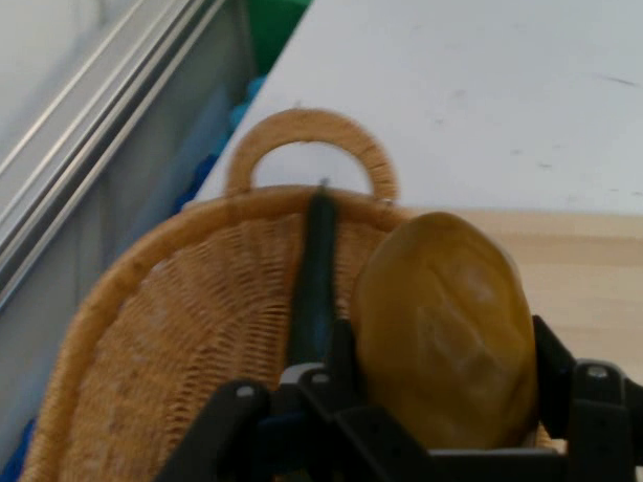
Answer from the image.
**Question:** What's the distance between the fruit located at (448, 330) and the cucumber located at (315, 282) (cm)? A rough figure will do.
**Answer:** 22 cm

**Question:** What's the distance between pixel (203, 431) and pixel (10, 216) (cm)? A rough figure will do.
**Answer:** 51 cm

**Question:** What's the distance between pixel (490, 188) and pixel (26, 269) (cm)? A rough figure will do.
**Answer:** 42 cm

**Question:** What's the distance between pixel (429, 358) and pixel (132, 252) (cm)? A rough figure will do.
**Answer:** 28 cm

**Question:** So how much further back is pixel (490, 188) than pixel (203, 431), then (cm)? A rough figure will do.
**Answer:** 40 cm

